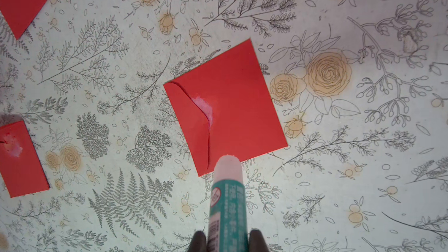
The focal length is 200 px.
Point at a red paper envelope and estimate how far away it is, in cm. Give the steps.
Position in the image: (221, 99)
Edge pixels: (180, 124), (268, 92)
Apparent size = √((268 - 180)² + (124 - 92)²) = 94 px
True size ≈ 10.2 cm
Depth = focal length × true size / apparent size = 200 × 10.2 / 94 = 21.7 cm
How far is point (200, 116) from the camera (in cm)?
21.9
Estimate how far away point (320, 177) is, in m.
0.195
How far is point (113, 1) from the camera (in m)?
0.222
